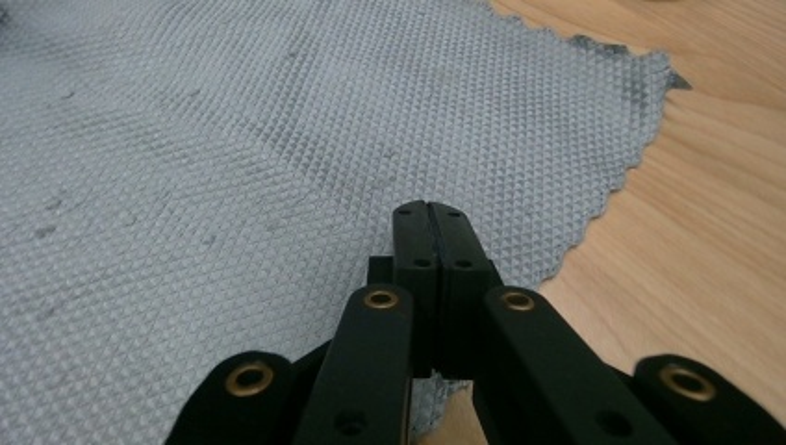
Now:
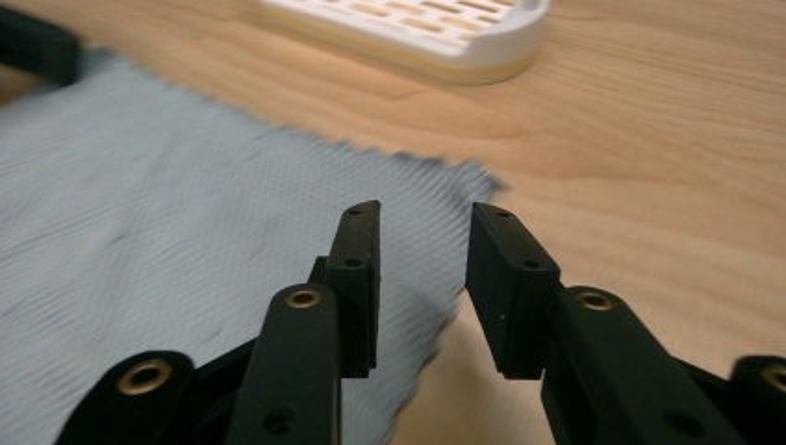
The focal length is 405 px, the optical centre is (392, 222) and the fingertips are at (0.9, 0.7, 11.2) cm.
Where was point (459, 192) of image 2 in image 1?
[639, 83]
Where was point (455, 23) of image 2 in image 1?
out of view
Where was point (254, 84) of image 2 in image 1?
out of view
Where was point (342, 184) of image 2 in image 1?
[517, 54]
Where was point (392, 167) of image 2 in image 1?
[568, 49]
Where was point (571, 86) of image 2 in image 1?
[739, 19]
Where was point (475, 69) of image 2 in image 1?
out of view
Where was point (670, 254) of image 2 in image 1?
out of view
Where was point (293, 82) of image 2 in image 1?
out of view
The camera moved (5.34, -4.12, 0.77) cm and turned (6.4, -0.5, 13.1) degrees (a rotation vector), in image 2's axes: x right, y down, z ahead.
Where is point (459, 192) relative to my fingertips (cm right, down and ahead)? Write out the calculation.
Match in image 1: (639, 83)
Lens distortion: small
Corrected for the turn = (639, 83) rotated by (-6.4, 0.5, -13.1) degrees = (603, 81)
Parallax in x = 603 - 459 = 144 px
Pixels from centre = 603 - 392 = 211 px
Depth = (focal length * move right - pixels from centre * move ahead) / parallax = (405 * 5.34 - 211 * 0.77) / 144 = (2162.7 - 162.47) / 144 = 2000.23 / 144 = 13.9 cm
Right of the camera = (x - centre x) * depth / focal length = (459 - 392) * 13.9 / 405 = 2.3 cm
Down from the camera = (y - centre y) * depth / focal length = (192 - 222) * 13.9 / 405 = -1.0 cm
From the fingertips = (right, down, depth) - fingertips = (2.3, -1.0, 13.9) - (0.9, 0.7, 11.2) = (1.4, -1.7, 2.7) cm
Would the fingertips close on that exact spot? no
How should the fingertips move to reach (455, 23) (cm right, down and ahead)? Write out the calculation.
Match in image 1: out of view, so can't triangulate
Depth by eye ≈ 19.4 cm
Right of the camera = (x - centre x) * depth / focal length = (455 - 392) * 19.4 / 405 = 3.0 cm
Down from the camera = (y - centre y) * depth / focal length = (23 - 222) * 19.4 / 405 = -9.5 cm
From the fingertips = (right, down, depth) - fingertips = (3.0, -9.5, 19.4) - (0.9, 0.7, 11.2) = (2.1, -10.2, 8.2) cm
Would the fingertips close on that exact spot? no
